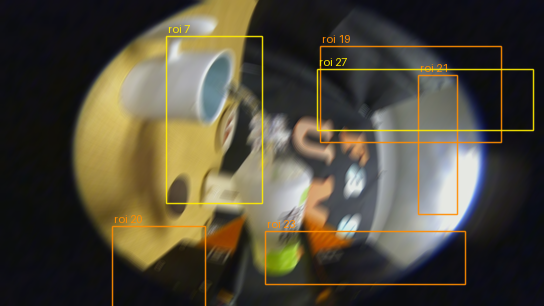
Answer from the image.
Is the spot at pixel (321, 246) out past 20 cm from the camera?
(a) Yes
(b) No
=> b
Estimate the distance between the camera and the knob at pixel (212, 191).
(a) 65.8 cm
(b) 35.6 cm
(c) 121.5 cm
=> b
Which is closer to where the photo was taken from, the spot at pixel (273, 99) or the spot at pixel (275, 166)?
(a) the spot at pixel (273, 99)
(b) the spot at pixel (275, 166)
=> b
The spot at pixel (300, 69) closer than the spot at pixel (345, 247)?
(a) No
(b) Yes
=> a
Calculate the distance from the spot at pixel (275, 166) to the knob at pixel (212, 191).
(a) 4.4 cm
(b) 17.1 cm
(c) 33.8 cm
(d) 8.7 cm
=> c
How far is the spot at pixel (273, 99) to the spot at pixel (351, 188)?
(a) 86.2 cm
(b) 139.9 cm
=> a
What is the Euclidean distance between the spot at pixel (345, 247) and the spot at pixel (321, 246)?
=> 1.9 cm
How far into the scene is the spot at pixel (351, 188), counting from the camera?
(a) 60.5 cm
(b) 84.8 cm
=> b
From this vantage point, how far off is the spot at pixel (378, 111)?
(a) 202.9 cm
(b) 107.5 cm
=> b
